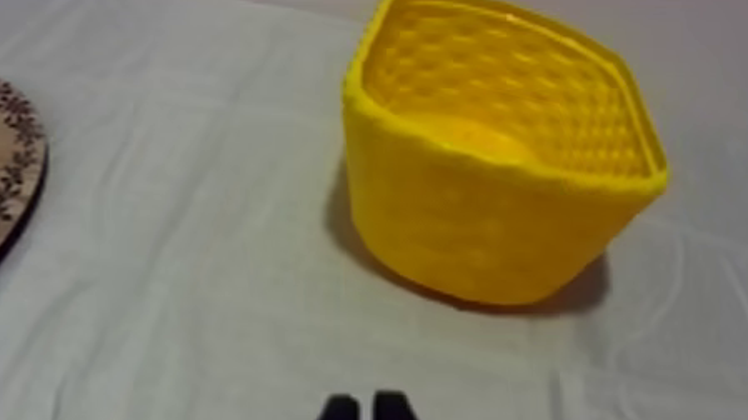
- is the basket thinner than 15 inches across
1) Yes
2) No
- 1) Yes
